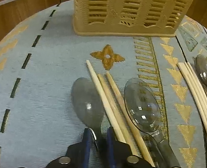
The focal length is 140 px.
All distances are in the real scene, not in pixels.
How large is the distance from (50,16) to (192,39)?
0.935 feet

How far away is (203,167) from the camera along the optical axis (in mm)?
117

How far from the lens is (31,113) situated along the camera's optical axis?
13.1 cm

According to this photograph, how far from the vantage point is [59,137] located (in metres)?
0.122

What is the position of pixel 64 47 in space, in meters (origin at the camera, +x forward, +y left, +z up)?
(0.186, 0.053, 0.050)

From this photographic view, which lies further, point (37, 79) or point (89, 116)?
point (37, 79)

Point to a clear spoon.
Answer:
(143,106)

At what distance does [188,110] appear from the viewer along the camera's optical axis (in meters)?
0.156

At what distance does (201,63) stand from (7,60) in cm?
28.5

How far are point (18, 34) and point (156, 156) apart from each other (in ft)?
0.848

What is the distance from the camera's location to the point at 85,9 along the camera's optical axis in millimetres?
169

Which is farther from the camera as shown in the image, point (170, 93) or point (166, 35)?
point (166, 35)

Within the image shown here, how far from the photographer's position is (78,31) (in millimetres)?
200

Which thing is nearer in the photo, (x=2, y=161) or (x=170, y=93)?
(x=2, y=161)

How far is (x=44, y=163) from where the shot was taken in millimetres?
106

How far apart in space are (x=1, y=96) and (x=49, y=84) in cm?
6.1

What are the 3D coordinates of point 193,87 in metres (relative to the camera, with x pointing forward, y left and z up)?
(0.175, -0.128, -0.002)

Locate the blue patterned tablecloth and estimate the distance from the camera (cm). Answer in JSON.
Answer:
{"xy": [44, 88], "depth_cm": 14.8}

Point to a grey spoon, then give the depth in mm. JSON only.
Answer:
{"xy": [87, 103], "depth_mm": 130}

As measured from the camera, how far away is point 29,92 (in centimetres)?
14.3
